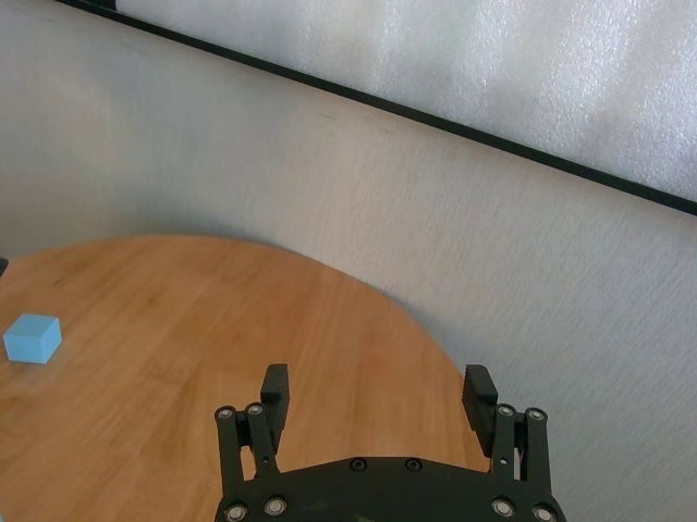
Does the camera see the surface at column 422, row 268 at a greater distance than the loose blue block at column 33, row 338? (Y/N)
Y
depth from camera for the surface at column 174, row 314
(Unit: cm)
47.4
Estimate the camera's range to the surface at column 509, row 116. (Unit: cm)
43.3
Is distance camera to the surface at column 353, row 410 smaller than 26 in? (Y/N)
Y
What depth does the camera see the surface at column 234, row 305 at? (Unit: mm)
511
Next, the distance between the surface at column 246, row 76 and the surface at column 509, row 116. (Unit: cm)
33.3
